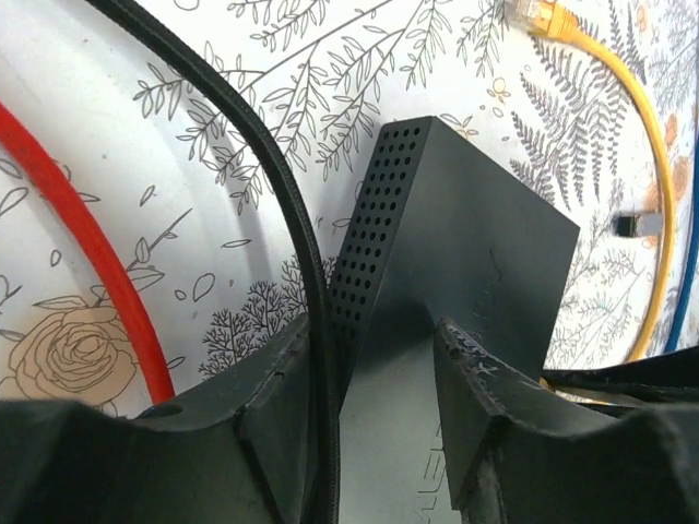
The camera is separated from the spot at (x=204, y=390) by 9 cm.
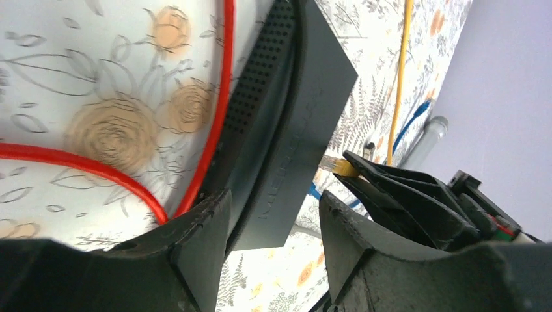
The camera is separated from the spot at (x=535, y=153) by 59 cm.
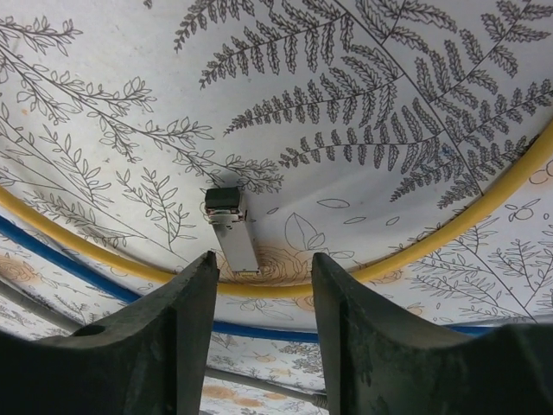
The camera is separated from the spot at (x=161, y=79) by 11 cm.
